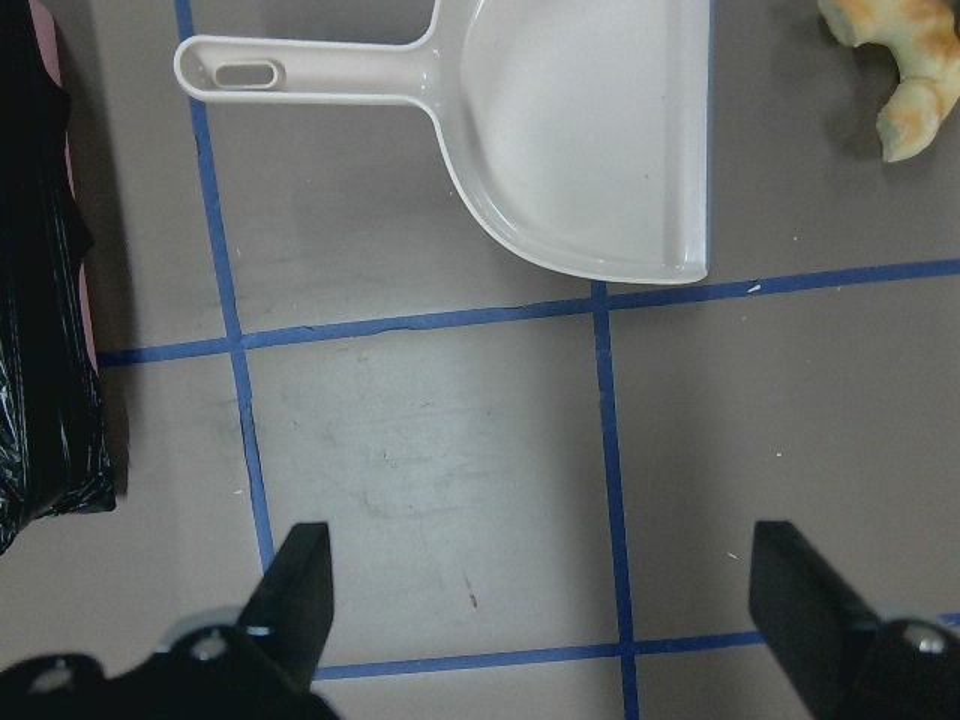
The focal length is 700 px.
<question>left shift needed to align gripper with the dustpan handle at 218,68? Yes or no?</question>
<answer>Yes</answer>
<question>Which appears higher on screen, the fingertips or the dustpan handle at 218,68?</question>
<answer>The dustpan handle at 218,68</answer>
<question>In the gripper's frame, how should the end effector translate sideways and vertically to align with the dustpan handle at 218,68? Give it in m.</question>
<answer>Left: 0.154 metres and up: 0.141 metres</answer>
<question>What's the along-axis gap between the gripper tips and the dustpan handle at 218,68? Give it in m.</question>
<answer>Roughly 0.223 metres</answer>
